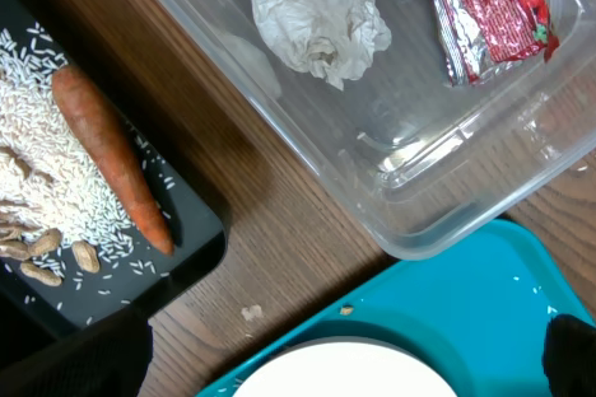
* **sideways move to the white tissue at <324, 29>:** 1.3 cm to the left
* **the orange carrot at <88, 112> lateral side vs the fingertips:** left
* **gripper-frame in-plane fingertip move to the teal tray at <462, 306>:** 8.3 cm to the right, 13.9 cm down
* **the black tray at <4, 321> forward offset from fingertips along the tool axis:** 14.0 cm
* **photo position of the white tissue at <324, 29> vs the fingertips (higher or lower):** higher
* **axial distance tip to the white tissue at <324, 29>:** 15.2 cm
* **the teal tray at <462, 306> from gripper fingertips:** 22.9 cm
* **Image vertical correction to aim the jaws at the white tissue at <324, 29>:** up
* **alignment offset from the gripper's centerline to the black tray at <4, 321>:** 23.7 cm to the left, 13.5 cm down
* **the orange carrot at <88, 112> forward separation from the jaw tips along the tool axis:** 15.5 cm
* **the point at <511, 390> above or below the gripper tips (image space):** below
